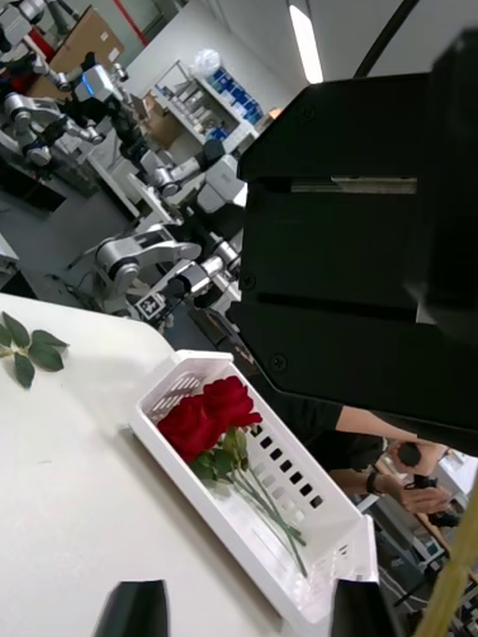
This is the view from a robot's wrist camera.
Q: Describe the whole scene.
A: The view is tilted, showing a white tabletop with a slotted white basket holding red flowers and a green leaf sprig at the left edge. A large black piece of equipment blocks much of the upper right, and dark gripper tips show at the bottom. Behind are several robot arms, shelves and cardboard boxes, and a person's arms and hands are visible at the right.
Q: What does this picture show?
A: A tilted wrist-camera view of a white table with artificial-looking red flowers in a white plastic basket, with robot arms in the background.
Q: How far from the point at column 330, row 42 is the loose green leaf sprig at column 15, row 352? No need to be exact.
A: 4.8m
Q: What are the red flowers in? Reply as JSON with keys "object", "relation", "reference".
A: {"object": "red flowers", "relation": "in", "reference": "white plastic basket"}
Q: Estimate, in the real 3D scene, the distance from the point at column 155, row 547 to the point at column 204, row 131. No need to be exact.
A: Roughly 6.0m in a straight line.
